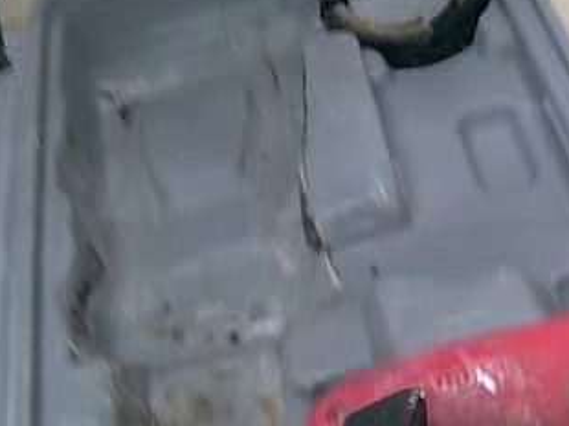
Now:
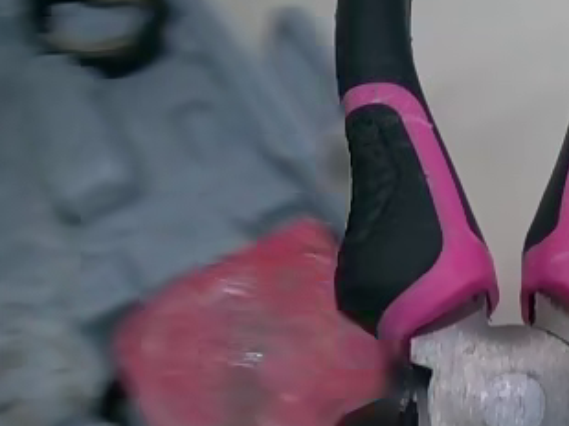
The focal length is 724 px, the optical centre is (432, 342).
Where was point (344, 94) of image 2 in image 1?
moved
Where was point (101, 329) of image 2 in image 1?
[323, 397]
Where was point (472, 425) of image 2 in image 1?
out of view
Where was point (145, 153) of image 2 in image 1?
[423, 169]
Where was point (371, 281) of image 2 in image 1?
moved
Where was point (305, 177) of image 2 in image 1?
out of view
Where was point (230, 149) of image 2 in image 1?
[532, 180]
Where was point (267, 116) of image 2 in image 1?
out of view
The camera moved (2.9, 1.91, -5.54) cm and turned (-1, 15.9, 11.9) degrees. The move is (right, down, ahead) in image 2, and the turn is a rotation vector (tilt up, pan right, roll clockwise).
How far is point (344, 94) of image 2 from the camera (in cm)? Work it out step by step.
Same point in image 1: it moved, so can't triangulate
Depth ≈ 9.9 cm
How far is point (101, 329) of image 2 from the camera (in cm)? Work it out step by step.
Same point in image 1: (323, 397)
Lens distortion: small
Without the rotation = (323, 397) rotated by (1, -15.9, -11.9) degrees = (119, 433)
Parallax in y = 433 − 329 = 104 px
Pixels from centre = 433 − 342 = 91 px
Depth = (focal length × move down − pixels from centre × move ahead) / parallax = (724 × 1.91 − 91 × (-5.54)) / 104 = (1382.84 − (-504.14)) / 104 = 1886.98 / 104 = 18.1 cm
